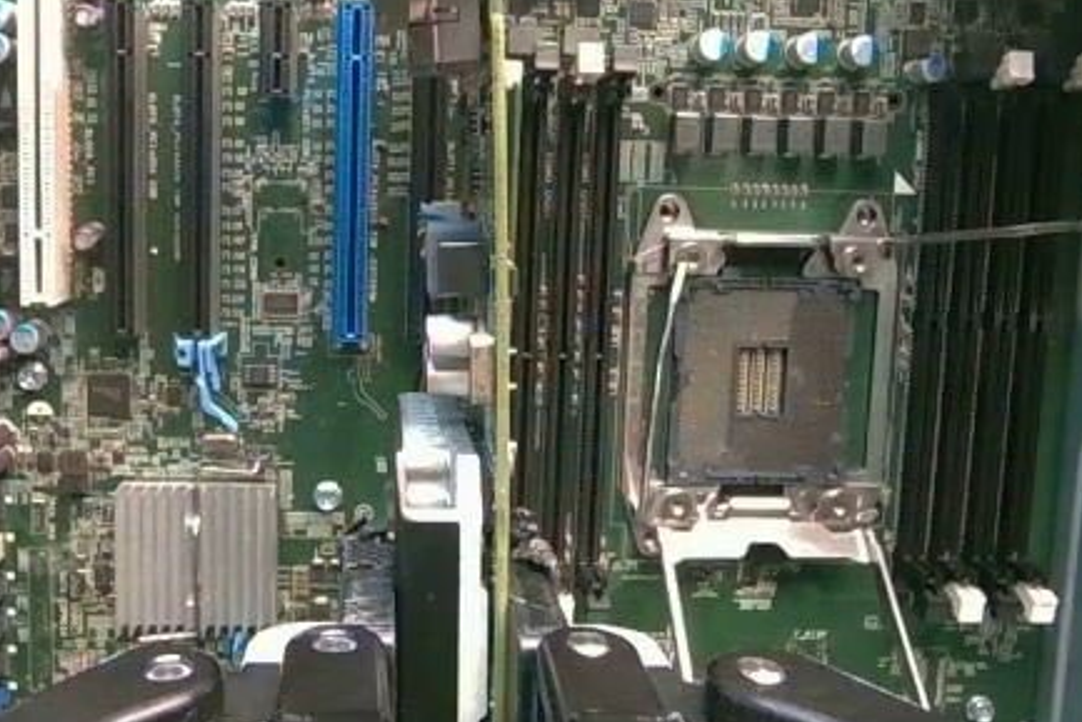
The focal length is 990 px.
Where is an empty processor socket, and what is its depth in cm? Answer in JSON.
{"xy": [760, 378], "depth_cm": 27.8}
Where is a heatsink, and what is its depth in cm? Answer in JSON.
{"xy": [198, 553], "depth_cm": 27.6}
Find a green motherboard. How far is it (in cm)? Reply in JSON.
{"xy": [223, 278], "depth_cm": 27.2}
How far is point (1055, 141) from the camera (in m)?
0.270
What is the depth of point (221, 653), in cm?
28.0
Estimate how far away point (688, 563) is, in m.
0.278
